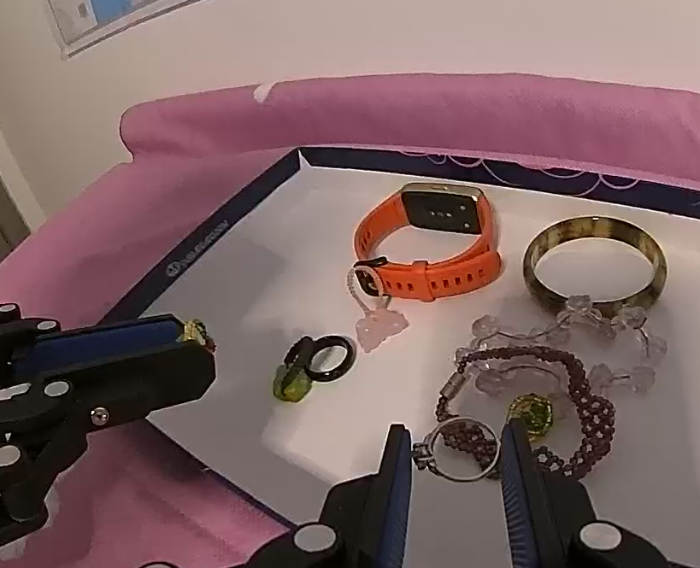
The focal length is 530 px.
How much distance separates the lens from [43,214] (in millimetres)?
1320

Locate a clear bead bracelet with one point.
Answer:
[569, 330]

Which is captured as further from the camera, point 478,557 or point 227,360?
point 227,360

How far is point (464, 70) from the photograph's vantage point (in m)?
0.319

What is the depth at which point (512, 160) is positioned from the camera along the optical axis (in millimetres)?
242

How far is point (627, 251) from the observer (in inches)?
8.21

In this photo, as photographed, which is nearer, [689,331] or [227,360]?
[689,331]

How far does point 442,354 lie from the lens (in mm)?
201

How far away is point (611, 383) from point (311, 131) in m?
0.314

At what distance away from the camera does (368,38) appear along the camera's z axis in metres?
0.349

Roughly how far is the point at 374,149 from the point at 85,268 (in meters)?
0.240

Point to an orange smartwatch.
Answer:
(432, 249)

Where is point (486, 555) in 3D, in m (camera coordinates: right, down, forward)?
(0.038, 0.081, 0.137)

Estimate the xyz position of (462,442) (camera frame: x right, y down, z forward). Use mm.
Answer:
(37, 53, 167)

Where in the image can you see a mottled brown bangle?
(595, 262)

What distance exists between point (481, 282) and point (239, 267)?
0.135m

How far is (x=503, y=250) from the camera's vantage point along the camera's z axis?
0.761ft

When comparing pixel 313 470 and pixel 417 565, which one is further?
pixel 313 470

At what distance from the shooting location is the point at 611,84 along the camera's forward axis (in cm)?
25.7

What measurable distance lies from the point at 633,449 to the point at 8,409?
179 mm

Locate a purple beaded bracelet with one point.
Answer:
(586, 403)

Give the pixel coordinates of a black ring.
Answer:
[326, 356]
